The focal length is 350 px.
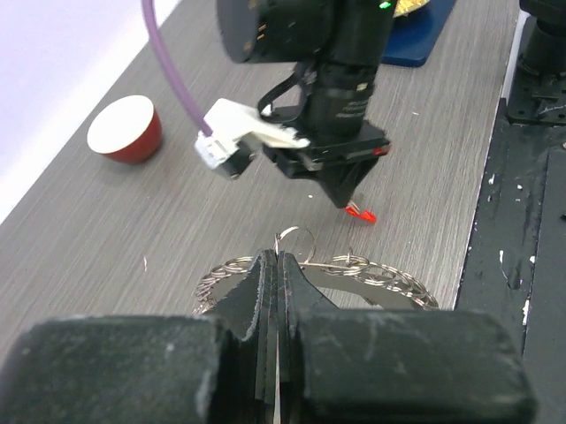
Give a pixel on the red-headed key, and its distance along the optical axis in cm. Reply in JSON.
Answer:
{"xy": [361, 213], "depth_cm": 41.4}

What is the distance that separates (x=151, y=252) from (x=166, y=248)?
0.89 inches

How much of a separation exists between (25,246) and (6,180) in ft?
0.51

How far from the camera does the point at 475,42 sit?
1.663 ft

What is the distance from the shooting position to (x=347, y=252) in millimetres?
399

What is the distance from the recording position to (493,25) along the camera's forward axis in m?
0.51

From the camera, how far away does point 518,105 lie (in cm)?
42.6

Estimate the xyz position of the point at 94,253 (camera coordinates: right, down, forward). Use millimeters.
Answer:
(-274, 56, 498)

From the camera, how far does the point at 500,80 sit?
18.14 inches

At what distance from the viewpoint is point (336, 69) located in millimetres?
245

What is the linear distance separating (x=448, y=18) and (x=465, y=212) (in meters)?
0.35

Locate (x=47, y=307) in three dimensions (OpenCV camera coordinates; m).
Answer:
(-0.326, 0.129, 0.472)

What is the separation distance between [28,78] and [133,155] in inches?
11.01

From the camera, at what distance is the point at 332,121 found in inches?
10.56

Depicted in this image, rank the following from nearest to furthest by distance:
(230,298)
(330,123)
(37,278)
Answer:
1. (230,298)
2. (330,123)
3. (37,278)

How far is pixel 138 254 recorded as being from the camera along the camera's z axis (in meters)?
0.47

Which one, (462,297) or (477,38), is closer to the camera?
(462,297)

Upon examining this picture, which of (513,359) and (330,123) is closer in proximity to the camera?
(513,359)
